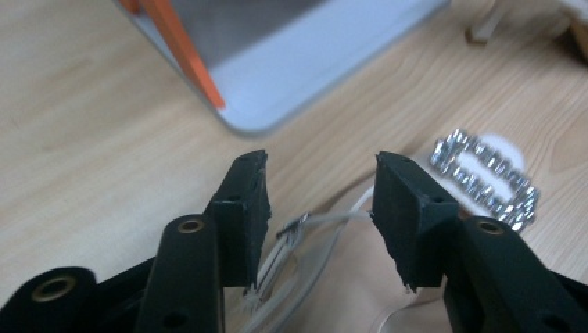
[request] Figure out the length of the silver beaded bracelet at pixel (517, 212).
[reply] 6.7 cm.
